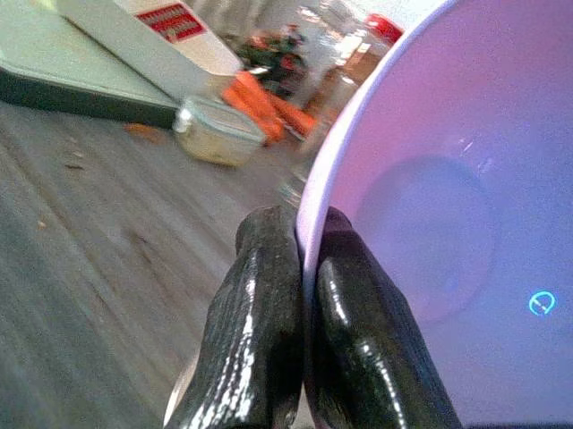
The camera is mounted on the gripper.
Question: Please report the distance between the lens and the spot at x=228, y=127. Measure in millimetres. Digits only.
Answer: 360

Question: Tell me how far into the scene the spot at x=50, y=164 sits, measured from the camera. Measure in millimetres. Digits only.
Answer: 240

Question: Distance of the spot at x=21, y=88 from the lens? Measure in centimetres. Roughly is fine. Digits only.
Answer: 27

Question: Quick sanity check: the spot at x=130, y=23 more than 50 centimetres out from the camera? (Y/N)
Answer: N

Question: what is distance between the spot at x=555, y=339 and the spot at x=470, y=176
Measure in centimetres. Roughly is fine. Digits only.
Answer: 8

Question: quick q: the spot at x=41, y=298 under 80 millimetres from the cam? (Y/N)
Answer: N

